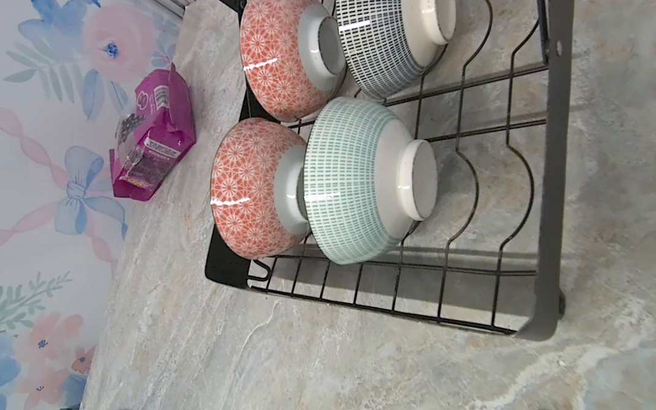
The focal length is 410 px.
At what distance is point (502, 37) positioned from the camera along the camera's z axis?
0.322 m

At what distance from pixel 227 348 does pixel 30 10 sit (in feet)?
2.023

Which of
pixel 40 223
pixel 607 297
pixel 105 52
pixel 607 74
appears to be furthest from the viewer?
pixel 105 52

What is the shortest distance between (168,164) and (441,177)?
45.4 centimetres

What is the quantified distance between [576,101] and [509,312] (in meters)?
0.141

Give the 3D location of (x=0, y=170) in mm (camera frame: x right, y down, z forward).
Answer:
(-499, -49, 643)

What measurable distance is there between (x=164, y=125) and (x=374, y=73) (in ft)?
1.307

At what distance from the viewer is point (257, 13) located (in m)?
0.360

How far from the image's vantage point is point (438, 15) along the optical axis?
29.3cm

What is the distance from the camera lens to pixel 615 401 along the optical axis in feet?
0.728

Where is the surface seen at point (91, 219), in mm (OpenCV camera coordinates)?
(-414, 23, 736)

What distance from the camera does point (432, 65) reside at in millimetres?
346

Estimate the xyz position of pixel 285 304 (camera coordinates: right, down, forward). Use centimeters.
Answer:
(-4.2, 9.2, 41.2)

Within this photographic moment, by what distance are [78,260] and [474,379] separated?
68.9 cm

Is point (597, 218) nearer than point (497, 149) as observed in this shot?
Yes

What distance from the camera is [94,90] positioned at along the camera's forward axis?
2.450 feet

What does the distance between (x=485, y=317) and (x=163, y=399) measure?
41.3 centimetres

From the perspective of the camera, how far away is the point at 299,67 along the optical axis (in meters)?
0.361

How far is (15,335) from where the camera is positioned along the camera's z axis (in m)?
0.654

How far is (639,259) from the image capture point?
0.231 meters

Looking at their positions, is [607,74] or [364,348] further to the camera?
[364,348]

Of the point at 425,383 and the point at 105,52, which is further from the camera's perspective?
the point at 105,52

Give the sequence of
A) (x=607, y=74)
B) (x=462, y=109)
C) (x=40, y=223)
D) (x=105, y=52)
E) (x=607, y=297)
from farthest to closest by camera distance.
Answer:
1. (x=105, y=52)
2. (x=40, y=223)
3. (x=462, y=109)
4. (x=607, y=74)
5. (x=607, y=297)
